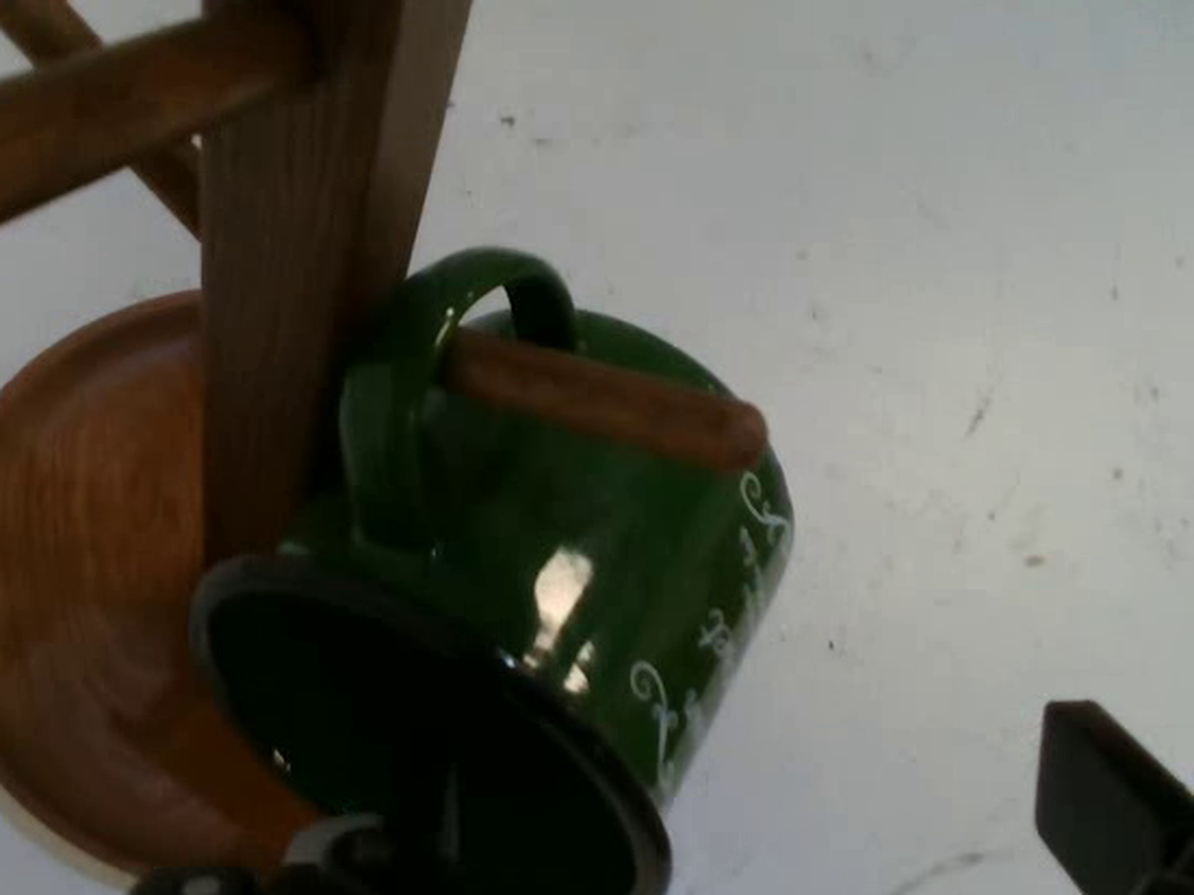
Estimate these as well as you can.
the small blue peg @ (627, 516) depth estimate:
not found
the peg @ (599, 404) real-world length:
4.5 cm
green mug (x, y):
(544, 564)
